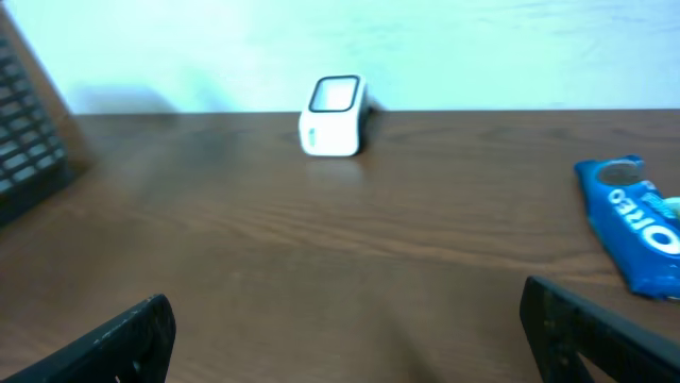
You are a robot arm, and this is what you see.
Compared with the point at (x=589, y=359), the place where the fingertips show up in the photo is higher.
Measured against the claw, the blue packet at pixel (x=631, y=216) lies right.
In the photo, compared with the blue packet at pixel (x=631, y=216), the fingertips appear lower.
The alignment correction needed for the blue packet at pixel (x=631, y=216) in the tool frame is 0.260 m to the right and 0.076 m down.
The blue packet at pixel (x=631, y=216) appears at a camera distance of 0.302 m.
